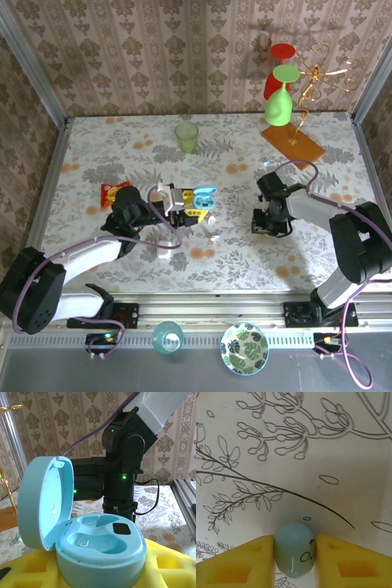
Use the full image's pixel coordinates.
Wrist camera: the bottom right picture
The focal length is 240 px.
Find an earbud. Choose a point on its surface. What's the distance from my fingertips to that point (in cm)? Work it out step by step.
Where the fingertips would meet: at (294, 546), depth ≈ 9.3 cm
Earbud: at (294, 546), depth ≈ 8.6 cm
Ahead = object depth - fingertip depth = 8.6 - 9.3 = -0.7 cm
Right of the fingertips ≈ 0.0 cm
Down from the fingertips ≈ -0.3 cm
Total distance = √(ahead² + right² + down²) = √((-0.7)² + 0.0² + (-0.3)²) = 0.8 cm
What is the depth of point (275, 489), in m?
0.091
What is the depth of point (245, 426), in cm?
8.4
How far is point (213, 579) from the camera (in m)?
0.065
